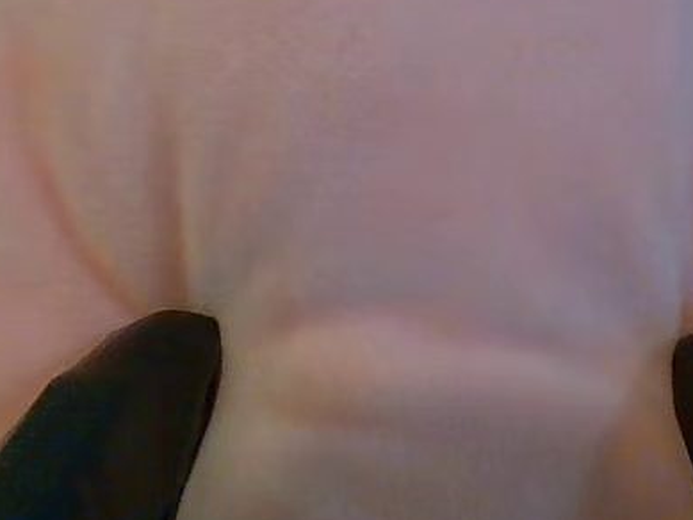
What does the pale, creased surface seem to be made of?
It seems to be made of soft fabric.
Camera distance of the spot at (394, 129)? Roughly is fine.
about 87mm
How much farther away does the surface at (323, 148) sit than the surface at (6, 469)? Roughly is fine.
about 22mm
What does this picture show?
A blurry close-up of a pale pinkish, softly creased surface, with dark gripper fingertips at the lower left and right edge.
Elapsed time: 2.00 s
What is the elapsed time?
2.00 s
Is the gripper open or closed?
Open
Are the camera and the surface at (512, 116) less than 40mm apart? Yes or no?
no
